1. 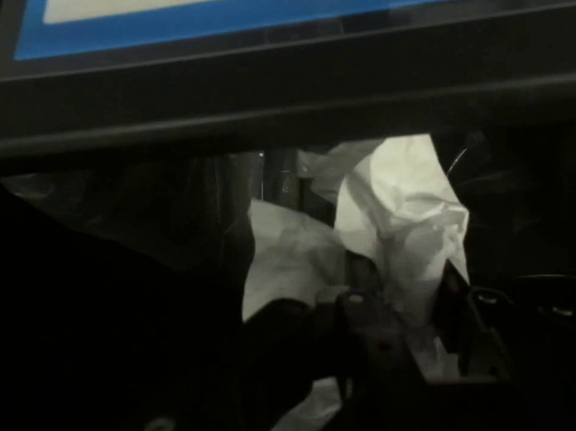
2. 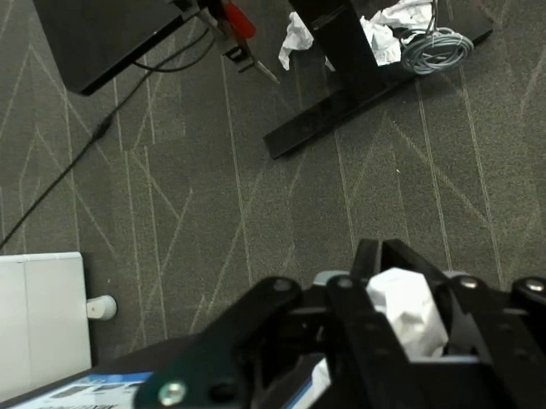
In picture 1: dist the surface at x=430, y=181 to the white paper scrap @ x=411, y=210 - 1.3 cm
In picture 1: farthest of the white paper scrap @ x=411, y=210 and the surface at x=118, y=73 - The white paper scrap @ x=411, y=210
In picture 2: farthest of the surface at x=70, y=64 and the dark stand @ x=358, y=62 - The dark stand @ x=358, y=62
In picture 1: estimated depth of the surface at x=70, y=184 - 21.9 cm
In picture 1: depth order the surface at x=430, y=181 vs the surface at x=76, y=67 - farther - The surface at x=430, y=181
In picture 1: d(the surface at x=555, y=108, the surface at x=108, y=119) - 11.8 cm
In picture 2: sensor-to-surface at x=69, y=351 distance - 127.8 cm
